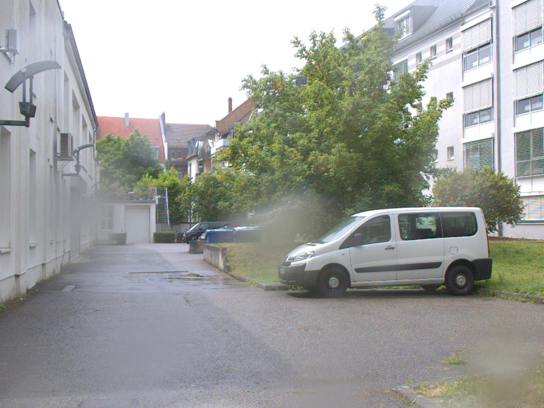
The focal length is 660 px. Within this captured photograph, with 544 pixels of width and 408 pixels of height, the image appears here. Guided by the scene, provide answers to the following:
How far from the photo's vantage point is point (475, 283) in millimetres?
15407

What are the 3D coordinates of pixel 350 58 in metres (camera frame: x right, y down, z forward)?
(2.91, -5.18, 24.54)

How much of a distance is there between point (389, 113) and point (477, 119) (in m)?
16.5

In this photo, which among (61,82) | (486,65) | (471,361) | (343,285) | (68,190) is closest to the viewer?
(471,361)

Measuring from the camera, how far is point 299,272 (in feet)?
47.0

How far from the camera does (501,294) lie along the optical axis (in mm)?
14328

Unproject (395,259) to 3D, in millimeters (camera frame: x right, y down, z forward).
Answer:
(2742, 1170, 14588)

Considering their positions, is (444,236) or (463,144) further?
(463,144)

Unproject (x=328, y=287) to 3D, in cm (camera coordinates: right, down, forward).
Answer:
(124, 175, 1436)

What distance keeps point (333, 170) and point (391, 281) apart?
785 cm

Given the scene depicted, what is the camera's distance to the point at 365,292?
1456 centimetres

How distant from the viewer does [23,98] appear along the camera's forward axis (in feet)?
46.3

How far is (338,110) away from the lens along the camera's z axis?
74.9ft

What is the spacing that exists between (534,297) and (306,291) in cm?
481

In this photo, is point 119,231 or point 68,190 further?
point 119,231

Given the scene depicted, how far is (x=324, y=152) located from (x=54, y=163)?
9.96m

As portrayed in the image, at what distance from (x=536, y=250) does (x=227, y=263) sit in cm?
1062

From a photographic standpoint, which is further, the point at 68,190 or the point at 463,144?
the point at 463,144

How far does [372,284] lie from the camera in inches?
575

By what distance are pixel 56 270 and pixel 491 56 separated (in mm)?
25228

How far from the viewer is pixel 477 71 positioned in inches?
1440

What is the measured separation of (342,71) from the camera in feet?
77.9

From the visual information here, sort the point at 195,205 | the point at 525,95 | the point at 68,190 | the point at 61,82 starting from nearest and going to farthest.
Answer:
the point at 61,82, the point at 68,190, the point at 525,95, the point at 195,205
